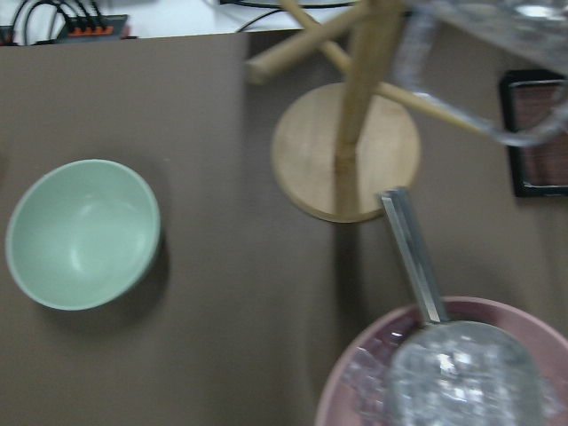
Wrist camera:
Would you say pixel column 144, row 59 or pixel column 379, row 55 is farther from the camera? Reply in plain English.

Pixel column 144, row 59 is deeper.

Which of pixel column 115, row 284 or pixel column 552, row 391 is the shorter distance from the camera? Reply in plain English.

Pixel column 552, row 391 sits closer.

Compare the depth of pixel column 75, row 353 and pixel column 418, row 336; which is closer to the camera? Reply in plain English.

Pixel column 418, row 336, it seems.

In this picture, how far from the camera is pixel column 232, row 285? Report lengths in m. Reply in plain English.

The camera is 0.396m from pixel column 232, row 285.

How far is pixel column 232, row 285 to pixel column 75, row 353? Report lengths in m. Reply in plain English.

Roughly 0.161m.

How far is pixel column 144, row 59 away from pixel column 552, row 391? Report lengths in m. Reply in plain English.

Around 0.507m, point to point.

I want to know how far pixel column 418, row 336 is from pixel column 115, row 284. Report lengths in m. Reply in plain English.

Around 0.276m, point to point.

